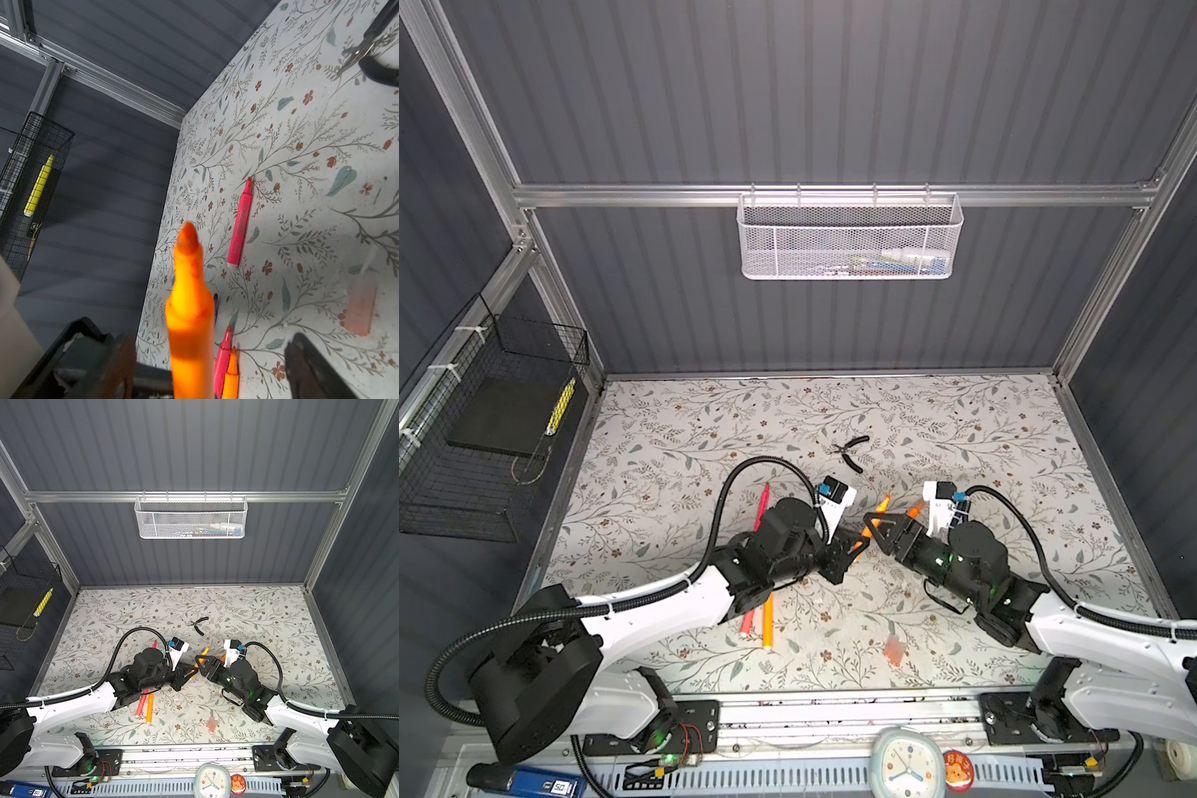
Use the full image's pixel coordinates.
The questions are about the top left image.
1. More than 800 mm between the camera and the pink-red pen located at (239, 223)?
No.
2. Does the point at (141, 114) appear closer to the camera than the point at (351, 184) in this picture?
No.
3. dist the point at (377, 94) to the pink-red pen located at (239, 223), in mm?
204 mm.
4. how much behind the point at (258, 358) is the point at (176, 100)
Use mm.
555 mm.
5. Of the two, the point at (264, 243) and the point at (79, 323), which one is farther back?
The point at (264, 243).
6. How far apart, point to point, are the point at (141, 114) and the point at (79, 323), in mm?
738 mm.
